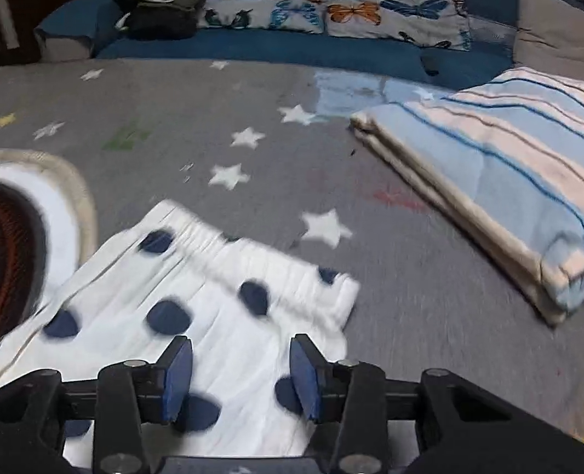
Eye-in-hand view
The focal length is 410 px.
<question>nearer the camera? the point at (23, 14) or the point at (278, 86)
[A] the point at (278, 86) [B] the point at (23, 14)</question>
<answer>A</answer>
<question>Need to know if the grey star-print bed at (185, 115) is further from the camera than the point at (563, 410).
[A] Yes [B] No</question>
<answer>A</answer>
<question>In terms of distance to the camera, which is greater: the point at (213, 44) or the point at (263, 241)?
[A] the point at (263, 241) [B] the point at (213, 44)</question>
<answer>B</answer>
<question>how far away is the point at (566, 369) from the camera in this shot
[A] 34.6 cm [B] 70.7 cm [C] 17.0 cm</question>
<answer>C</answer>
<question>Would you say the point at (367, 187) lies more than 60 cm from where the camera is?
[A] Yes [B] No</question>
<answer>B</answer>
